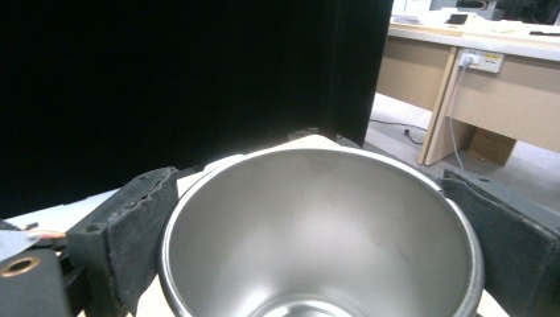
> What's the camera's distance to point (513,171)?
172.8 cm
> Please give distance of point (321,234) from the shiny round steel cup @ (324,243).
0.4 cm
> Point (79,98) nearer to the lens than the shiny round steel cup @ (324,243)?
no
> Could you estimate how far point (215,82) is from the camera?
95.5 cm
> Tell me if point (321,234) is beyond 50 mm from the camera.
yes
